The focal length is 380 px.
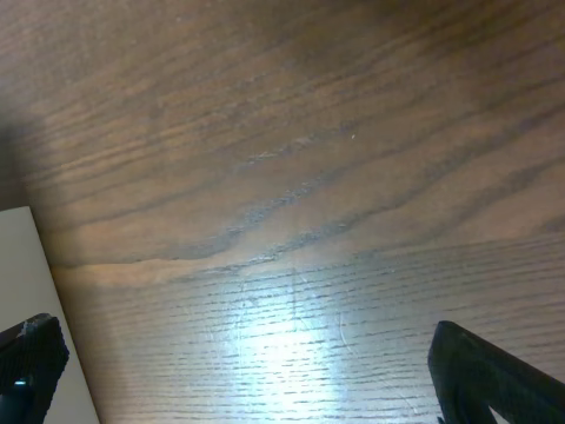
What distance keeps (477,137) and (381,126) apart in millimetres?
40

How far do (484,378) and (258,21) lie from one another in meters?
0.175

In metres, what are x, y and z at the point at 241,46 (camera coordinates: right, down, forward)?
(-0.021, -0.084, 0.191)

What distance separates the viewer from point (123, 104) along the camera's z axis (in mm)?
212

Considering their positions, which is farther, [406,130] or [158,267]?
[158,267]

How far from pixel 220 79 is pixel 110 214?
10.8 cm

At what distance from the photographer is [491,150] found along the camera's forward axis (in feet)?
0.580

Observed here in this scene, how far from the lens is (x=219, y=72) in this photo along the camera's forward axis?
196 mm

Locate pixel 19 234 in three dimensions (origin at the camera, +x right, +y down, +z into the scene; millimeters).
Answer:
(-170, 15, 229)

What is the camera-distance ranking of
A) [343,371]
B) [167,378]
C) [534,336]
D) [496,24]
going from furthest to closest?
1. [167,378]
2. [343,371]
3. [534,336]
4. [496,24]

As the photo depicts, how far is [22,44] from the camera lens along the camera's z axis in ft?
0.721

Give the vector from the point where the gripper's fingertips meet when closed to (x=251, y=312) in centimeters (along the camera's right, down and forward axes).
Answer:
(-0.8, 2.3, 12.4)

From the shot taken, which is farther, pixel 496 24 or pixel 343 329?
pixel 343 329

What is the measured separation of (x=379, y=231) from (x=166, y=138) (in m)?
0.125

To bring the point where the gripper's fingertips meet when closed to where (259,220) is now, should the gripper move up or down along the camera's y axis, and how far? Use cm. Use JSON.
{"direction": "up", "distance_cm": 3.0}

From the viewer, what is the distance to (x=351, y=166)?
0.191m

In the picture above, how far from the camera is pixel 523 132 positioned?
0.173m

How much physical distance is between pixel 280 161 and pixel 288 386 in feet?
0.424

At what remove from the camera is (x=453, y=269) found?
19.0 cm

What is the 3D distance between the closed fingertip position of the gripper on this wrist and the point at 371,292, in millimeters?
120

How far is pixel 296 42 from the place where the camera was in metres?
0.186

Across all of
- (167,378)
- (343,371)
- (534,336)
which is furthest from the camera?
(167,378)

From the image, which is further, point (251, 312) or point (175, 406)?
point (175, 406)

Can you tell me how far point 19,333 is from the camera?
0.258 ft

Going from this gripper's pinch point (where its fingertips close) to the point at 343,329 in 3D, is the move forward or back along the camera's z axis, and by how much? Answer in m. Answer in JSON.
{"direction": "forward", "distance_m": 0.114}

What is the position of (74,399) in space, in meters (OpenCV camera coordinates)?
(-0.142, 0.128, 0.245)

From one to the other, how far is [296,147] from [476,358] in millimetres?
135
